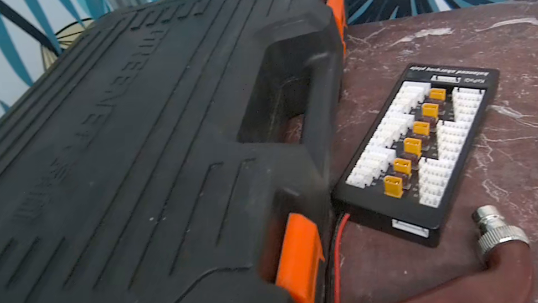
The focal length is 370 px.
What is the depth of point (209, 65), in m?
0.26
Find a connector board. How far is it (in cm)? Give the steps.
Position in the image: (396, 185)
Edge pixels: (373, 125), (465, 160)
Apparent span = √((465 − 373)² + (160 − 125)²) = 98 px
Actual span ≈ 6.4 cm
Distance from the camera = focal length × actual span / apparent span = 370 × 6.4 / 98 = 24.2 cm
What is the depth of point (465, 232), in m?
0.21
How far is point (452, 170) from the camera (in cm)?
22.4
